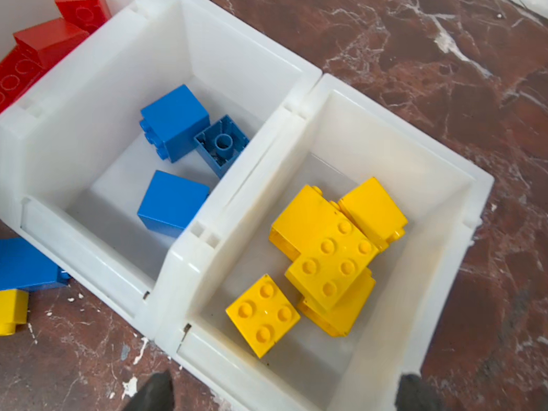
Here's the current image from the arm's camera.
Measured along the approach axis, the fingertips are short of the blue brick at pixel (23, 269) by 12.1 cm.
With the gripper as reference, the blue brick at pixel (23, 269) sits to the left.
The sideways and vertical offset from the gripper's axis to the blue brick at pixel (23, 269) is 16.2 cm left and 5.9 cm down.
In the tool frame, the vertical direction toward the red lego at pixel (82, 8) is up.
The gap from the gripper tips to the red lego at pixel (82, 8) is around 30.3 cm.
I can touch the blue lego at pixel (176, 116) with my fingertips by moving 7.2 cm left, 1.4 cm up and 19.1 cm forward.
